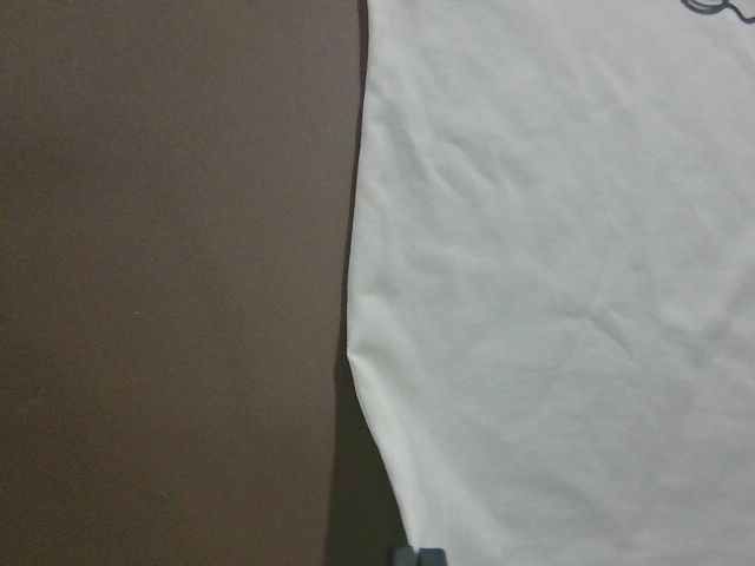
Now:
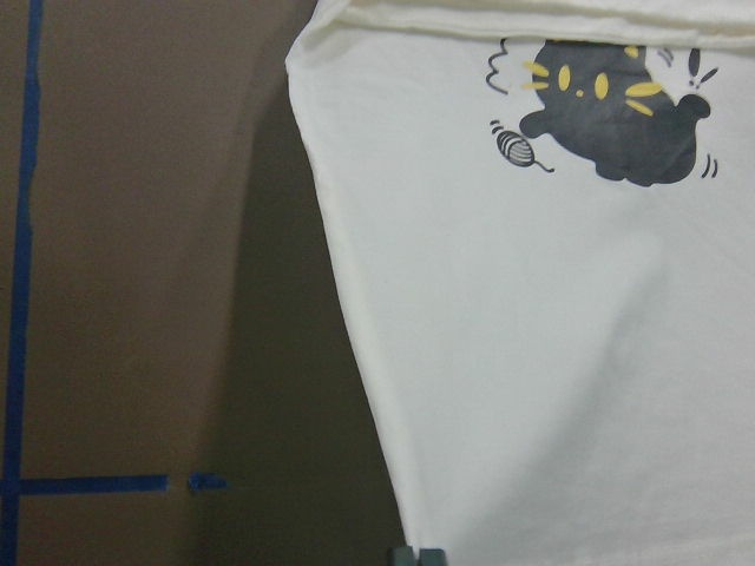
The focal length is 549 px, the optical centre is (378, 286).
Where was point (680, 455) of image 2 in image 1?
out of view
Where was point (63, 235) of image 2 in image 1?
out of view
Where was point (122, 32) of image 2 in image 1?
out of view
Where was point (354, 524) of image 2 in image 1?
out of view
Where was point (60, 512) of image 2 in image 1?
out of view
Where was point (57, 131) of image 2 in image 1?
out of view
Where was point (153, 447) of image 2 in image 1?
out of view
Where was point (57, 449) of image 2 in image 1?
out of view
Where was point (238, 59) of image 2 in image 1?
out of view
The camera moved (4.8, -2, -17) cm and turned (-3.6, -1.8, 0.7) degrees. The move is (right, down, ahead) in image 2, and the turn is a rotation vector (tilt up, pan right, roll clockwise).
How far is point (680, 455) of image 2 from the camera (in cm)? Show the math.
In image 1: out of view, so can't triangulate
Estimated depth ≈ 34.2 cm
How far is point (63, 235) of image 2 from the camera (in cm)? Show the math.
In image 1: out of view, so can't triangulate
Estimated depth ≈ 34.6 cm
